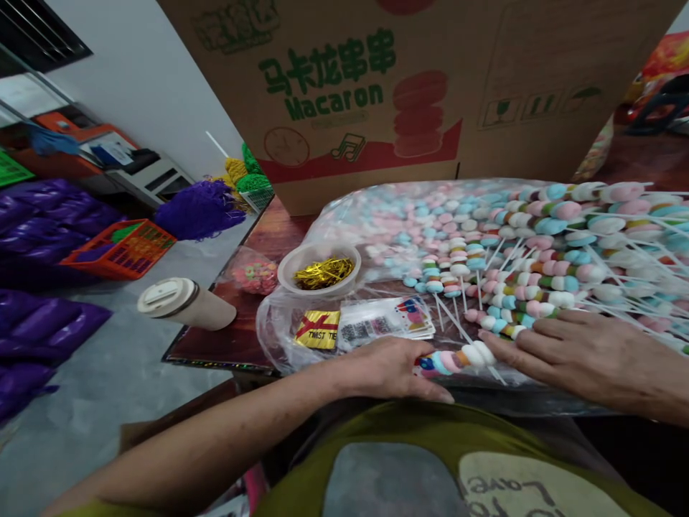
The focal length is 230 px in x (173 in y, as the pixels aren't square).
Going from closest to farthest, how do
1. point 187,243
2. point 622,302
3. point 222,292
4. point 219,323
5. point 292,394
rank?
point 292,394 → point 622,302 → point 219,323 → point 222,292 → point 187,243

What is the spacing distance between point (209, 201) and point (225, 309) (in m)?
1.828

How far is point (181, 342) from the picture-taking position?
453 mm

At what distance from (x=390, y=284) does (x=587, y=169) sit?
0.577 meters

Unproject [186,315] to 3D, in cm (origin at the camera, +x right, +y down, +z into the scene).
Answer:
(-25.4, 12.0, 36.4)

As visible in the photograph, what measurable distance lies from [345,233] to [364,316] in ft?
0.828

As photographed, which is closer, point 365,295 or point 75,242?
point 365,295

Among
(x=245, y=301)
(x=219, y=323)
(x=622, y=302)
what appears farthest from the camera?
(x=245, y=301)

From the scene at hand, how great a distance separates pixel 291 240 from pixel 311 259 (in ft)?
0.424

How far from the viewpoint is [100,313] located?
1.675 m

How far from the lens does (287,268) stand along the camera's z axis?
1.538ft

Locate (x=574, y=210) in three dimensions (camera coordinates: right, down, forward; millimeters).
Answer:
(282, -77, 271)

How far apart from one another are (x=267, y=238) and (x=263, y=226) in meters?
0.072

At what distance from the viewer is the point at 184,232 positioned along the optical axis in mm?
2019

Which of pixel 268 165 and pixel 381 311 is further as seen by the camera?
pixel 268 165

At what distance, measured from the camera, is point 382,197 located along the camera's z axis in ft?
1.637

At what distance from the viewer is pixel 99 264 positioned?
5.589 ft

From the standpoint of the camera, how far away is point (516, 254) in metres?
0.333

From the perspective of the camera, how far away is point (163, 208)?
211.5 cm

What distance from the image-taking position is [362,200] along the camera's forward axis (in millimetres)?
507

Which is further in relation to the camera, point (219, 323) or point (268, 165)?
point (268, 165)

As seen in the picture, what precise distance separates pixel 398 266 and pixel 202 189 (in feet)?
6.898

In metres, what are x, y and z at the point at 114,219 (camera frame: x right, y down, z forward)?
(-2.008, -0.454, 2.012)
